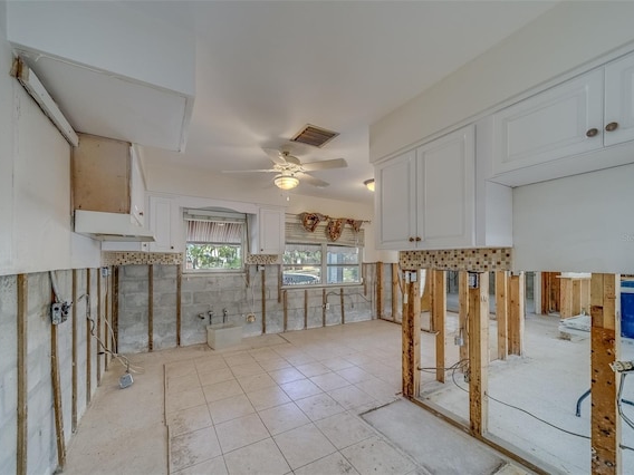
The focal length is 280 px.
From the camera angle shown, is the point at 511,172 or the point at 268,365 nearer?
the point at 511,172

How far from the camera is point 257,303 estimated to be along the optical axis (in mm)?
5040

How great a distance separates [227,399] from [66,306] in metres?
1.67

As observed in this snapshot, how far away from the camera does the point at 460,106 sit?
1948 mm

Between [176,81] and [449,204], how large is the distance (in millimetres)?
1889

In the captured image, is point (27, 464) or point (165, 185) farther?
point (165, 185)

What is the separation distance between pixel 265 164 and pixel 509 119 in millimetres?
2879

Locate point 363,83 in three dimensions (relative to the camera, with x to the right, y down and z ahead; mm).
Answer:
(340, -1159, 2104)

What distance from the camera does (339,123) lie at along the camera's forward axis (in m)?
2.70

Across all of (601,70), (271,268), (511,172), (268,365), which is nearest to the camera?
(601,70)

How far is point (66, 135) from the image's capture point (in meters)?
1.73

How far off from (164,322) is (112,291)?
0.87m

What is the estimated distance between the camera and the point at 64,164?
177 cm

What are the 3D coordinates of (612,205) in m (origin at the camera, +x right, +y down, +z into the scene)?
(1.57, -0.17, 1.56)

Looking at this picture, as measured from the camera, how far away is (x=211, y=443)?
207 centimetres

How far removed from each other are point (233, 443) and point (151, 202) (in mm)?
3238

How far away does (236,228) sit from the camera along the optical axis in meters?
4.97

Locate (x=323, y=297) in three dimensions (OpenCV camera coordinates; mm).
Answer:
(108, 1263, 5830)

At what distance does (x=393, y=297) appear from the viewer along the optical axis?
664cm

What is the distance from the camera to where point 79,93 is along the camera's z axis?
1.46m

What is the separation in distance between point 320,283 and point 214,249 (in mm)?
2334

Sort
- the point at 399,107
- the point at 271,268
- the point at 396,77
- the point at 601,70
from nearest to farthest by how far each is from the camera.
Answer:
1. the point at 601,70
2. the point at 396,77
3. the point at 399,107
4. the point at 271,268

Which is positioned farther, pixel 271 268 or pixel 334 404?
pixel 271 268
